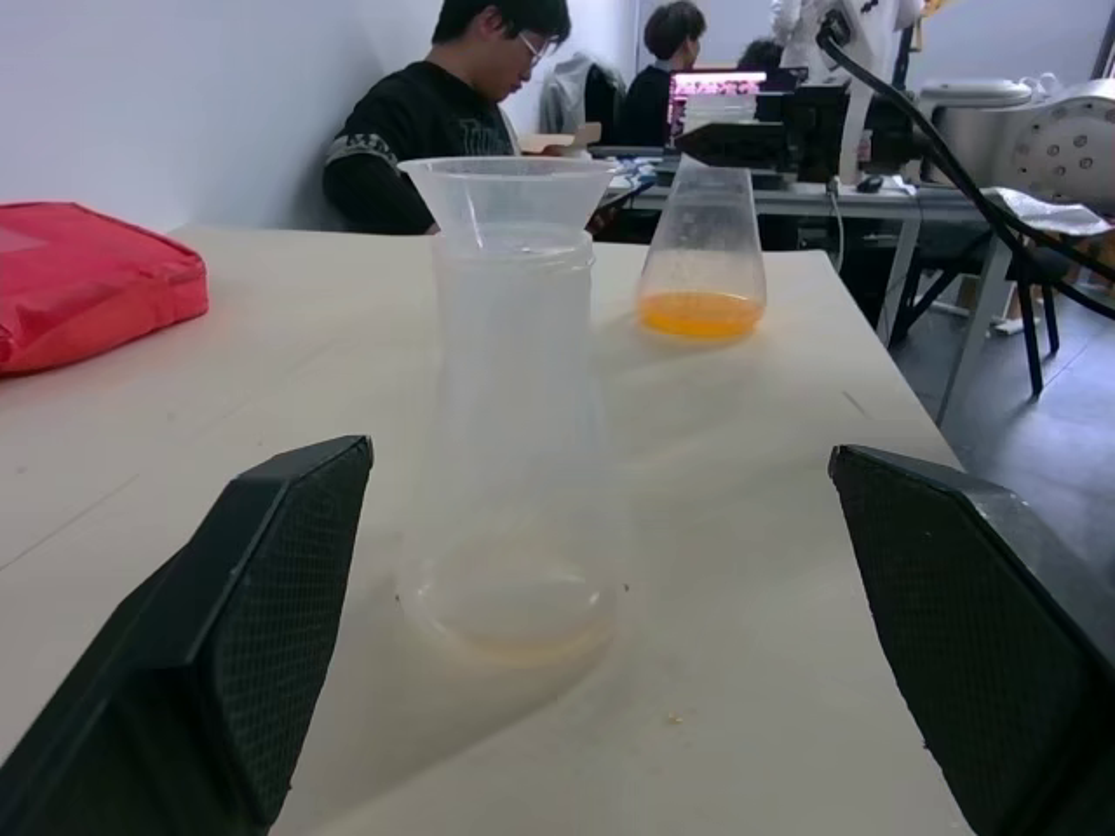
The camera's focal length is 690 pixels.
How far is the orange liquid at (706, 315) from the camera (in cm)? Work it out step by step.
True size ≈ 9.0 cm
Edges: (640, 315), (762, 315)
Size in pixels = 762 - 640 = 122 px
Depth = focal length * true size / size in pixels = 690 * 9.0 / 122 = 50.9 cm
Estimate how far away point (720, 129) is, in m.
0.43
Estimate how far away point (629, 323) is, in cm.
54.6
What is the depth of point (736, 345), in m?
0.50
